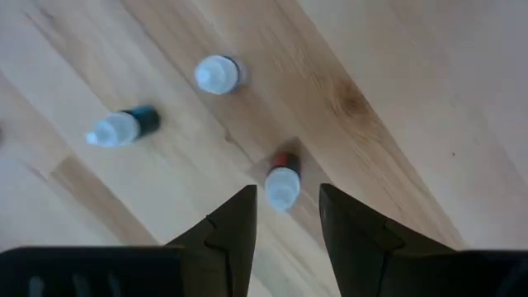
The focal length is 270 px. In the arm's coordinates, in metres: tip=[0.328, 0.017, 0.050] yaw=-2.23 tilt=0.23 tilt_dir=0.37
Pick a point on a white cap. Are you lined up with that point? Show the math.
White cap: at (283, 178)
Where the gripper would land: (296, 179)
Offset right in the image ≈ -0.007 m
Offset up in the image ≈ 0.001 m
Image right, in the arm's axes = (cos(yaw), sin(yaw)) = (cos(-2.23), sin(-2.23)) = (-0.612, -0.790)
Image up, in the arm's axes = (-sin(yaw), cos(yaw)) = (0.790, -0.612)
Move = offset right × image right + offset up × image up = -0.007 × (-0.612, -0.790) + 0.001 × (0.790, -0.612) = (0.005, 0.005) m
New position = tip + move = (0.328, 0.017) + (0.005, 0.005) = (0.333, 0.022) m
Distance to move = √(0.005² + 0.005²) = 0.007 m
Lined up (within 0.02 m)? 0.007 < 0.02, so yes
